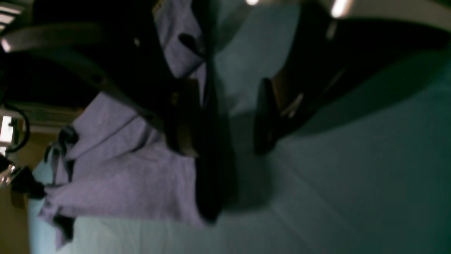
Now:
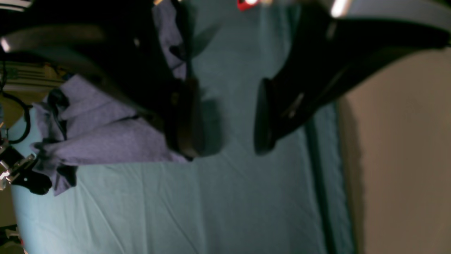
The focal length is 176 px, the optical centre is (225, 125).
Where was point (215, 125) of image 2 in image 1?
[253, 151]
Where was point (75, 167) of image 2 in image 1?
[73, 218]
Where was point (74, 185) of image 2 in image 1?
[70, 240]
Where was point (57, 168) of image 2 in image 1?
[54, 218]
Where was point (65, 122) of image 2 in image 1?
[72, 162]
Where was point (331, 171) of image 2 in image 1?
out of view
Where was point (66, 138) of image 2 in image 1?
[70, 181]
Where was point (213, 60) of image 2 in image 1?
[246, 47]
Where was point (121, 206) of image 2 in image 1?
out of view
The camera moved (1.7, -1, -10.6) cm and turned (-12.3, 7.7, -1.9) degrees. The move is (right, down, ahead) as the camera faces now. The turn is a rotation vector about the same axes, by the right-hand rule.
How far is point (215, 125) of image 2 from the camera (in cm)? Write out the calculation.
Same point in image 1: (253, 151)
Lens distortion: small
Without the rotation = (253, 151) rotated by (12.3, -7.7, 1.9) degrees = (229, 113)
Parallax in x = 229 - 215 = 14 px
Pixels from centre = 229 - 225 = 4 px
Depth = (focal length · move right - pixels from centre · move ahead) / parallax = (176 · 1.7 - 4 · (-10.6)) / 14 = (299.2 - (-42.4)) / 14 = 341.6 / 14 = 24.4 cm
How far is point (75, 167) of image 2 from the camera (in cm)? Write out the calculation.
Same point in image 1: (73, 218)
Lens distortion: too large to triangulate
Depth ≈ 46.5 cm
